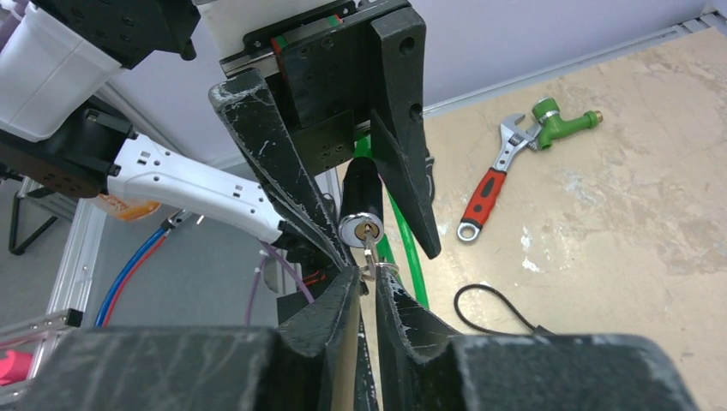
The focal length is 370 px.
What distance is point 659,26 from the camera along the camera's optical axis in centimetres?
70.2

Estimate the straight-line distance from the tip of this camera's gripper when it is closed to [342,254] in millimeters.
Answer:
43

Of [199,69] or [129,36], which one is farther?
[199,69]

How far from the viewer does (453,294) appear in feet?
1.725

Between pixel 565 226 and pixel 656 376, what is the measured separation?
1.846ft

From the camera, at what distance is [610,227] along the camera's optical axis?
51.5 centimetres

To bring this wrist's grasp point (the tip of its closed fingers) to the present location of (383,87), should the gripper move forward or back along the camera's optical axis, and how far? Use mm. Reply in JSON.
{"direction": "forward", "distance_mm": 19}

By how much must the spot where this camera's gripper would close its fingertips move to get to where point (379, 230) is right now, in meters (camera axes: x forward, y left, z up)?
(0.026, -0.006, 0.017)

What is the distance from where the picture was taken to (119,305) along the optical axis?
656 mm

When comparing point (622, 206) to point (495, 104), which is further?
point (495, 104)

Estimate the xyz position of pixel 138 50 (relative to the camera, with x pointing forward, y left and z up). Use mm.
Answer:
(226, 142, 98)

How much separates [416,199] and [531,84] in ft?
1.984

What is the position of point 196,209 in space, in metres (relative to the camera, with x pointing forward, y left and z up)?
(0.448, 0.210, 0.002)

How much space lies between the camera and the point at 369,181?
0.193m

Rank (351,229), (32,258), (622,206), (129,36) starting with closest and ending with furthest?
(351,229), (129,36), (622,206), (32,258)

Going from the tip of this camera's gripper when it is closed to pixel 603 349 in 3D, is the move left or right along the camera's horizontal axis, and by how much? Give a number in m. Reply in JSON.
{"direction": "right", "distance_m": 0.022}

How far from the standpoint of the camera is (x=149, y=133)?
0.655m

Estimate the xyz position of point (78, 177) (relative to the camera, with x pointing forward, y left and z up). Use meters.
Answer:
(0.377, 0.299, 0.034)

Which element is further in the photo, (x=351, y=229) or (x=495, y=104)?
(x=495, y=104)

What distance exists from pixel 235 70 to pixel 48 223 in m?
2.622

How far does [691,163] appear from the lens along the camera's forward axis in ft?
1.737

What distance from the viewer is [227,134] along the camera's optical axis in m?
0.731

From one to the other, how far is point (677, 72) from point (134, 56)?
0.771 meters

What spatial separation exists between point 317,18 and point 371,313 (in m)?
0.452

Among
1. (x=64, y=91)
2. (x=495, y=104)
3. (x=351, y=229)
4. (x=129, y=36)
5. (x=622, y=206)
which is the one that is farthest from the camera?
(x=495, y=104)

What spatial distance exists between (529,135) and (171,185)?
0.527 meters

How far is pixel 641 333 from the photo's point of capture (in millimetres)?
444
